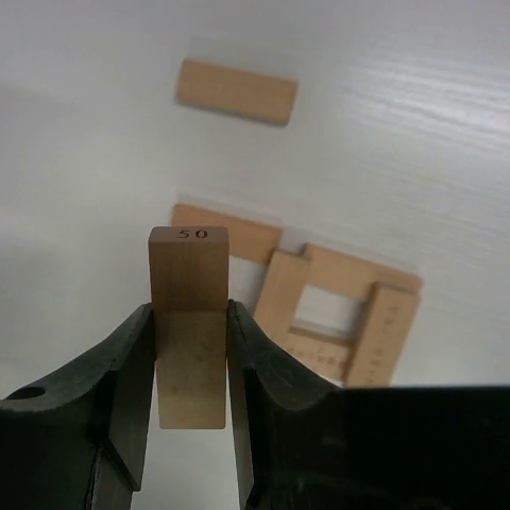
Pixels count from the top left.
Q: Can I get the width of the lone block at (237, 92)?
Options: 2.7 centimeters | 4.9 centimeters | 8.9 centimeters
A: 2.7 centimeters
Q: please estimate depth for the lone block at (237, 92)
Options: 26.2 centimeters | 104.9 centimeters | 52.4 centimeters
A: 26.2 centimeters
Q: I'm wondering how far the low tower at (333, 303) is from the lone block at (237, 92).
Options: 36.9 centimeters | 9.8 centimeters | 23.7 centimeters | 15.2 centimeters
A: 15.2 centimeters
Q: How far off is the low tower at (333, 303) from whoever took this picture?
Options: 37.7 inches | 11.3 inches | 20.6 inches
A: 11.3 inches
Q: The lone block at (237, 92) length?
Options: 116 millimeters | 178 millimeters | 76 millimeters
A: 76 millimeters
